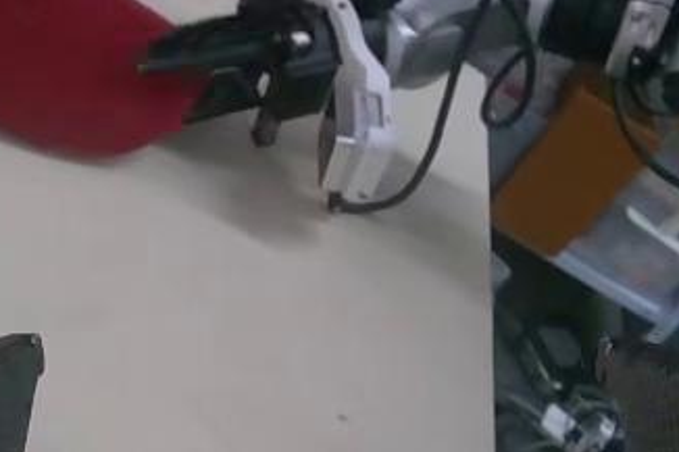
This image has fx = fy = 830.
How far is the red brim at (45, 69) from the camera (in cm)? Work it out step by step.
Physical span ≈ 7.3 cm
Edge pixels: (15, 4), (85, 155)
Span in the image = √((85 − 15)² + (155 − 4)²) = 166 px
Depth = focal length × physical span / span in the image = 830 × 7.3 / 166 = 36.5 cm
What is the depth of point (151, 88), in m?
0.404
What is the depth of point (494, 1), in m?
0.429
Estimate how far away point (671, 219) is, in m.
1.450
